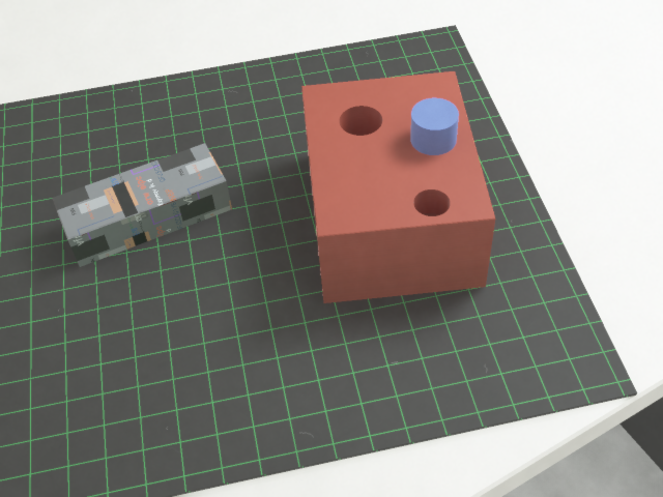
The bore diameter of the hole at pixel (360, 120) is 0.03 metres.
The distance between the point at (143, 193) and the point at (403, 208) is 0.19 metres.
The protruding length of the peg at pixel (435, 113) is 0.02 metres.
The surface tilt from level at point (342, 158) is 0 degrees.
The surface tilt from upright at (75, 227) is 90 degrees.
